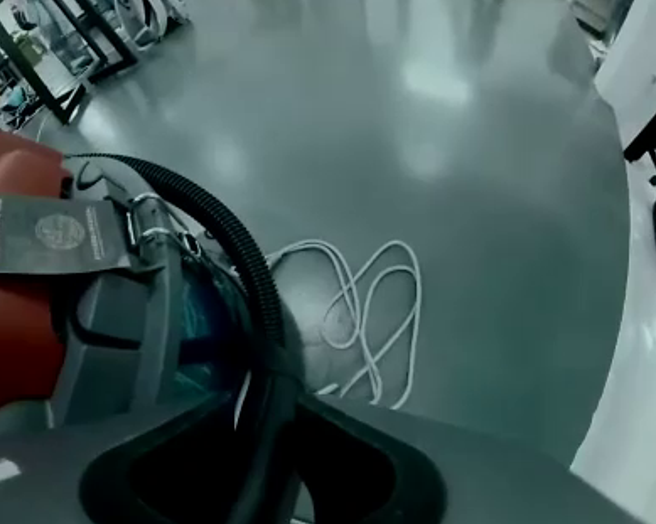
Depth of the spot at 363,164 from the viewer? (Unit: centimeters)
56.2 centimeters
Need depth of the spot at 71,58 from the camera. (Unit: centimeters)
91.6 centimeters
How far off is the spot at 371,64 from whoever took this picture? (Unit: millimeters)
734 millimeters
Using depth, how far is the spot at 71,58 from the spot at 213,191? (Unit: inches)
77.5 inches
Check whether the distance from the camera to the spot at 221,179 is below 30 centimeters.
nope
